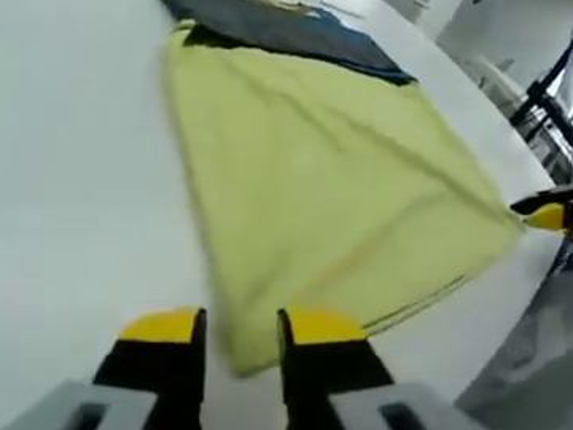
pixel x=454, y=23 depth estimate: 168.4 inches.
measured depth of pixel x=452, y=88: 23.4 inches.
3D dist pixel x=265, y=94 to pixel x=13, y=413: 9.6 inches.
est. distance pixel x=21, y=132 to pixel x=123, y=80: 3.1 inches.
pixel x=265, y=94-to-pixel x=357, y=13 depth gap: 14.6 inches.
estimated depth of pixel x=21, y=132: 5.1 inches.
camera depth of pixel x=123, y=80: 7.3 inches.
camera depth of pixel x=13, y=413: 2.9 inches.
